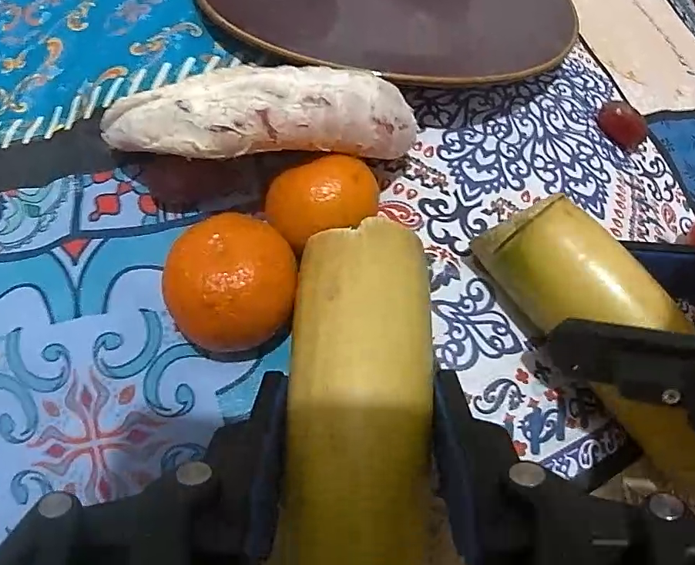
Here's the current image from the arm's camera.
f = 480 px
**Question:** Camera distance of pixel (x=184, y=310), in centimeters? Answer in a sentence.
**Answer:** Along the camera's viewing axis, pixel (x=184, y=310) is 11.5cm out.

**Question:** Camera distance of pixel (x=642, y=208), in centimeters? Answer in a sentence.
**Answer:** Along the camera's viewing axis, pixel (x=642, y=208) is 17.7cm out.

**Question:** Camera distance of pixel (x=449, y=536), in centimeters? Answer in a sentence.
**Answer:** Along the camera's viewing axis, pixel (x=449, y=536) is 11.0cm out.

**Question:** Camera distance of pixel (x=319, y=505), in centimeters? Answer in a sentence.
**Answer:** Along the camera's viewing axis, pixel (x=319, y=505) is 9.0cm out.

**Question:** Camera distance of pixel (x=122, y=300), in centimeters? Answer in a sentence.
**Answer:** Along the camera's viewing axis, pixel (x=122, y=300) is 13.1cm out.

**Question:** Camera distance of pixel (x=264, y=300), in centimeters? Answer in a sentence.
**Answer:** Along the camera's viewing axis, pixel (x=264, y=300) is 11.9cm out.

